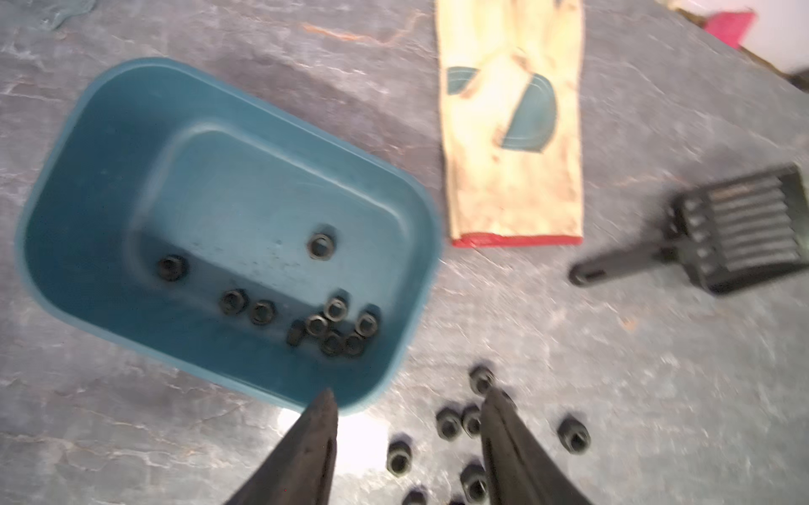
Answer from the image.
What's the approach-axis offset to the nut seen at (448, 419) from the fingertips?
9.8 centimeters
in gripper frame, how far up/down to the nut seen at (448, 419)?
down 15.0 centimeters
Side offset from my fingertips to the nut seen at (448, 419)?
right 3.7 centimeters
